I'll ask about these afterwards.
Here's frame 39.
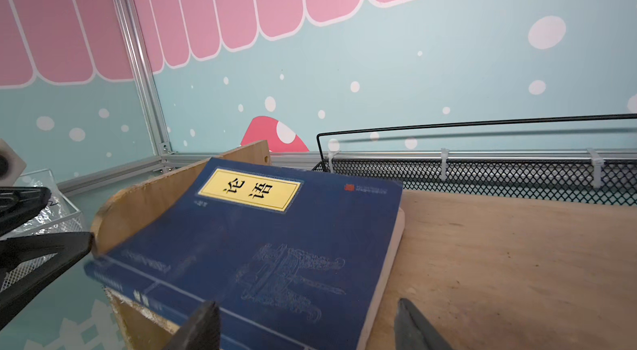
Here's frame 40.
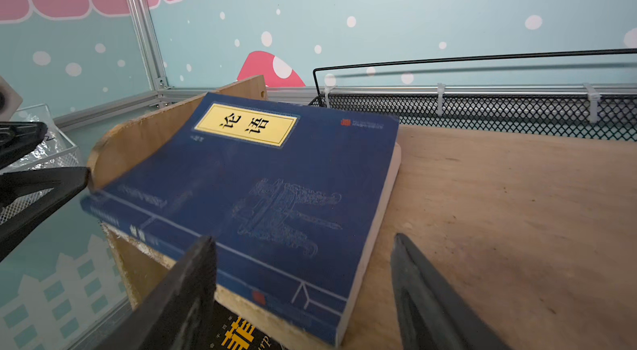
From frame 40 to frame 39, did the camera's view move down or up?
up
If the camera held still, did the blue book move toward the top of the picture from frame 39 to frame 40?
yes
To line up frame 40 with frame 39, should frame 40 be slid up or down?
down
